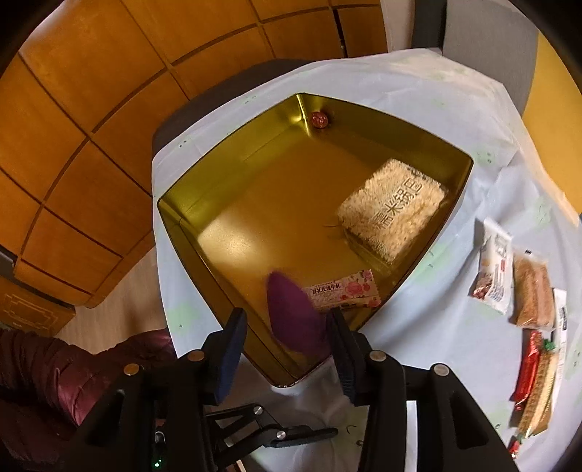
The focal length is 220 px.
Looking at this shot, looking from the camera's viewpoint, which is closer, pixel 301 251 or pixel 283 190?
pixel 301 251

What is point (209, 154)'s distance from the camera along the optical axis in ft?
0.92

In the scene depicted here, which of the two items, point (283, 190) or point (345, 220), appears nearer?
point (345, 220)

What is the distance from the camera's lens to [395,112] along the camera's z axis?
0.28m

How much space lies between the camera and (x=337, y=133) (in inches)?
11.63

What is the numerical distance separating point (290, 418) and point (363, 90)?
0.52m

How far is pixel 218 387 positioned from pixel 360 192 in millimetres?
198

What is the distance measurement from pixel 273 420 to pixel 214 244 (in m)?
0.21

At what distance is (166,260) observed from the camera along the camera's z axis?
28.5cm

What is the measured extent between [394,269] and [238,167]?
0.27 m

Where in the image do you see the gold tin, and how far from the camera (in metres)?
[254,217], 0.270 metres

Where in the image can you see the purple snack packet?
(294, 322)

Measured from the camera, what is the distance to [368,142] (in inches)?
10.57

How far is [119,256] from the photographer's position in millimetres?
982

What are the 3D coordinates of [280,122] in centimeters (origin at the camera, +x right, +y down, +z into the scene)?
(-0.9, -21.2, 31.7)

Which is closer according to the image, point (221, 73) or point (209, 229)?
point (209, 229)

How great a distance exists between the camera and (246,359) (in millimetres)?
196

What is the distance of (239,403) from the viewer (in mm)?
178

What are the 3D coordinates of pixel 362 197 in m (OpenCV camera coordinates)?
(0.073, -0.054, 0.200)
